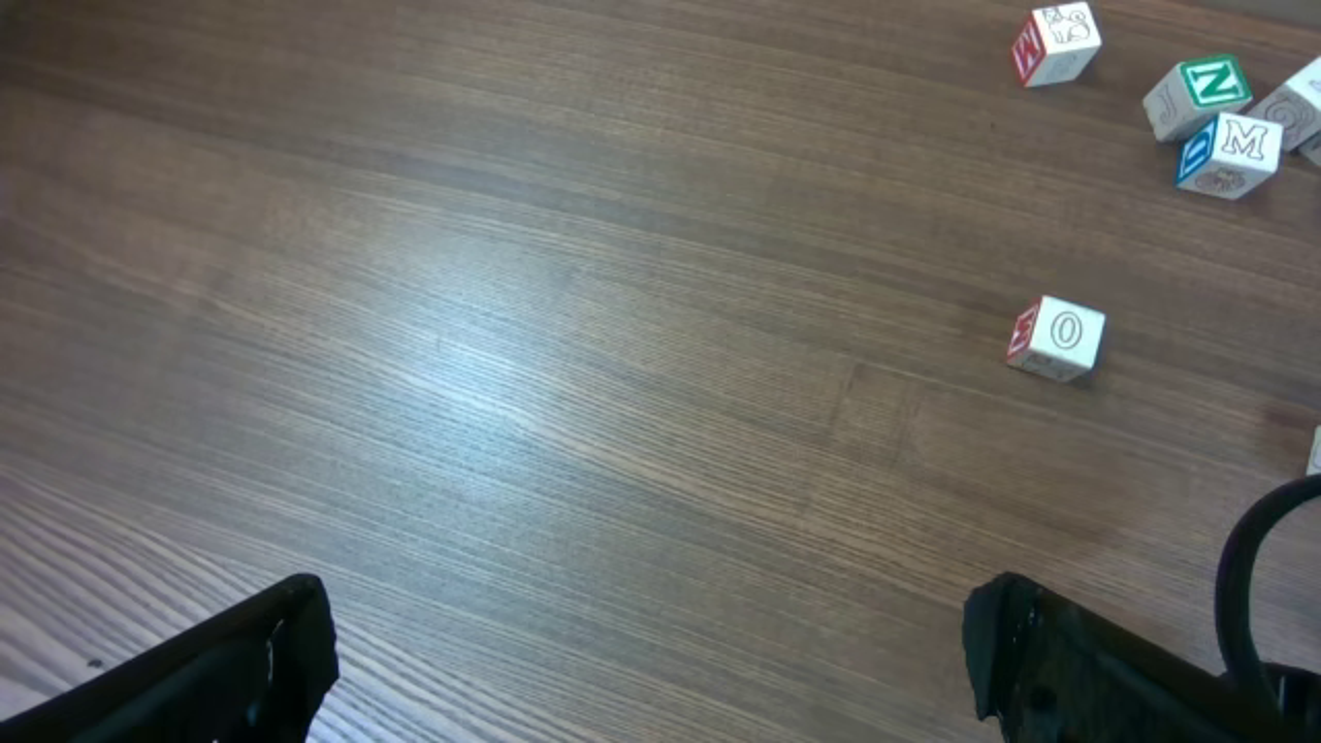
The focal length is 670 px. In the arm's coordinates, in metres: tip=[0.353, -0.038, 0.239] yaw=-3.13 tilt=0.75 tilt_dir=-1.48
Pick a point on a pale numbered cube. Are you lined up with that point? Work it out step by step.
Pale numbered cube: pixel (1231, 151)
Going straight down, the gripper lands at: (695, 586)
Error right in the image ≈ 0.280 m
Error up in the image ≈ 0.215 m
Image right, in the arm's axes = (cos(yaw), sin(yaw)) = (cos(-3.13), sin(-3.13)) = (-1.000, -0.012)
Image up, in the arm's axes = (-sin(yaw), cos(yaw)) = (0.012, -1.000)
Move = error right × image right + error up × image up = 0.280 × (-1.000, -0.012) + 0.215 × (0.012, -1.000) = (-0.277, -0.218) m
Goal = tip + move = (0.353, -0.038) + (-0.277, -0.218) = (0.076, -0.256) m
Length of the move = √((-0.277)² + (-0.218)²) = 0.352 m
Lined up (within 0.02 m)? 0.352 ≥ 0.02, so no
